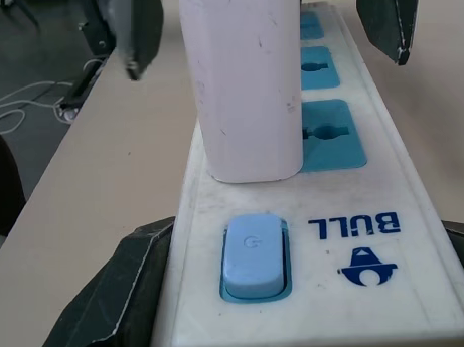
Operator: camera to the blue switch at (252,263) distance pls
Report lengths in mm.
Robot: 72
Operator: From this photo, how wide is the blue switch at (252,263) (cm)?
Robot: 1.1
